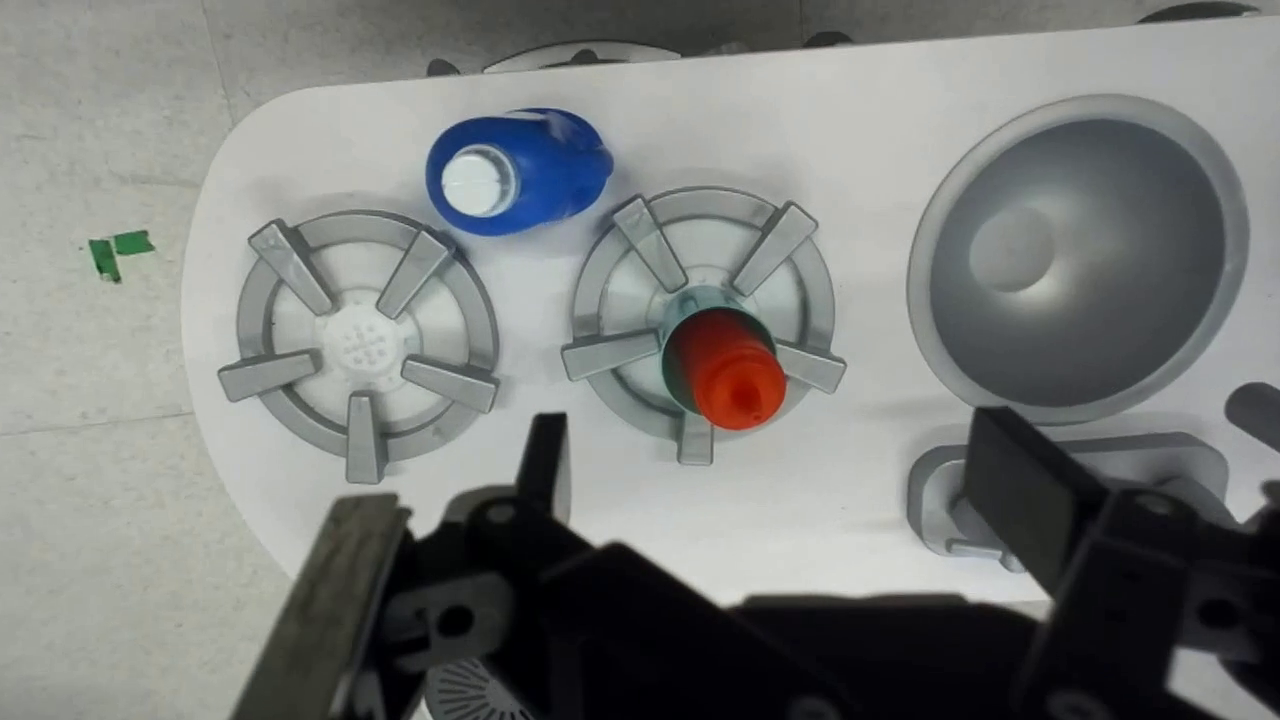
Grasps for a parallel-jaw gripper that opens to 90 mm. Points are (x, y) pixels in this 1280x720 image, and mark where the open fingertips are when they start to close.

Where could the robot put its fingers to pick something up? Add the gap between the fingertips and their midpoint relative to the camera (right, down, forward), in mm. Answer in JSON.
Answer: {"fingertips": [[470, 99], [506, 261]], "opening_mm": 58, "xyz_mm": [-54, -64, 264]}

